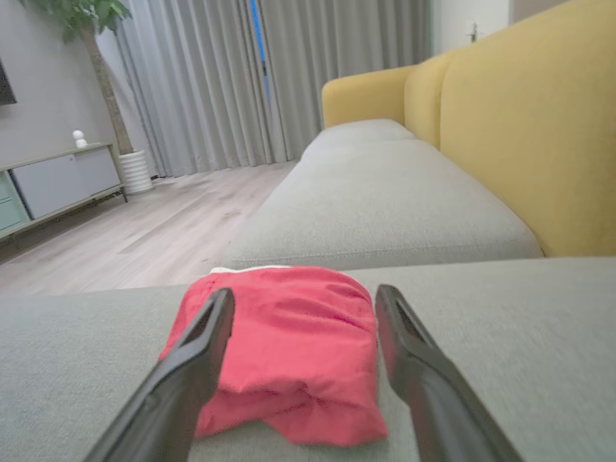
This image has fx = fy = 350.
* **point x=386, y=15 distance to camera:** 3202 millimeters
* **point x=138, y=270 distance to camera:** 1518 millimeters
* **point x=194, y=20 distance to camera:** 3418 millimeters
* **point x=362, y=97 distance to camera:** 2613 millimeters
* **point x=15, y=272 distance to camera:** 1729 millimeters
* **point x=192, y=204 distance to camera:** 2526 millimeters
